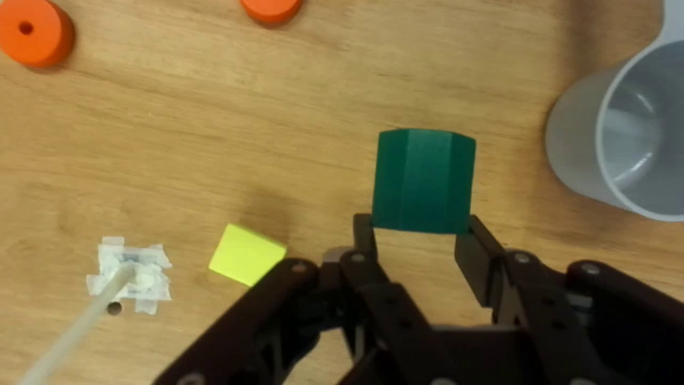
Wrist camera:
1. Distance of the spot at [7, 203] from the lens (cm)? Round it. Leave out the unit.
23
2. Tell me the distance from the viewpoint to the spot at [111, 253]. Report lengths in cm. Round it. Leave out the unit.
24
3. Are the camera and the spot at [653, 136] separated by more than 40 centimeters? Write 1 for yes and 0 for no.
0
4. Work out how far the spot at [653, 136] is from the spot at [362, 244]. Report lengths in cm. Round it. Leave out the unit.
22
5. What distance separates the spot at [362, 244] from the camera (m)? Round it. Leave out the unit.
0.14
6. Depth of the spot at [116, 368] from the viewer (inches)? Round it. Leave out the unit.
10
